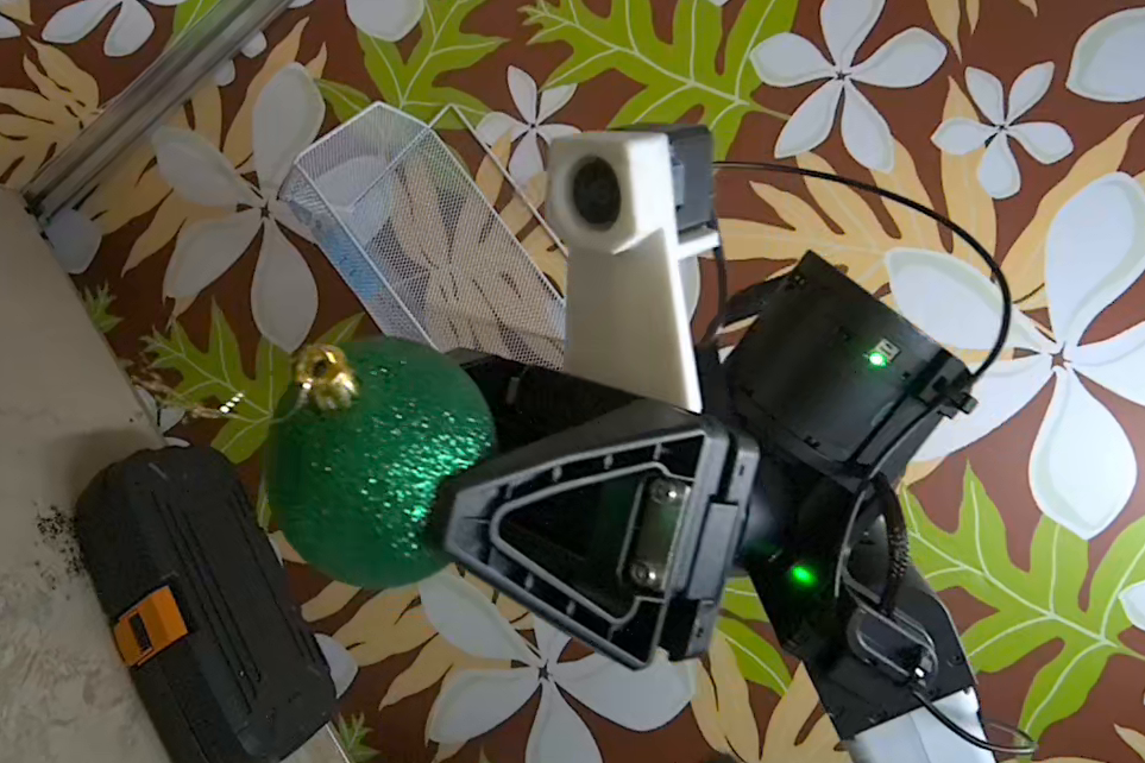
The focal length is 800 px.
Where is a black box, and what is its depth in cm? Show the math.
Location: (215, 645)
Edge pixels: (118, 650), (283, 572)
Span in pixels = sqrt((283 - 118)**2 + (650 - 572)**2) = 183 px
True span ~ 13.8 cm
Depth = focal length * true span / span in pixels = 800 * 13.8 / 183 = 60.3 cm
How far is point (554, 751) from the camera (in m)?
0.77
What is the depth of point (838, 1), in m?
0.67
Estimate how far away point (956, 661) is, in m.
0.30
